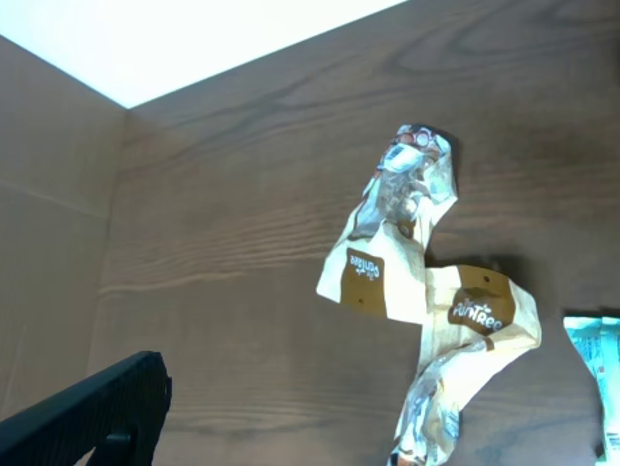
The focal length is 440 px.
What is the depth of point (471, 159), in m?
0.50
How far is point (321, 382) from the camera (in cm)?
49.5
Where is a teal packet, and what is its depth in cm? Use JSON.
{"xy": [613, 342], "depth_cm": 35.7}
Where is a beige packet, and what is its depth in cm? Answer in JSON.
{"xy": [374, 275], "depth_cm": 45.8}
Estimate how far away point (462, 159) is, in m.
0.50
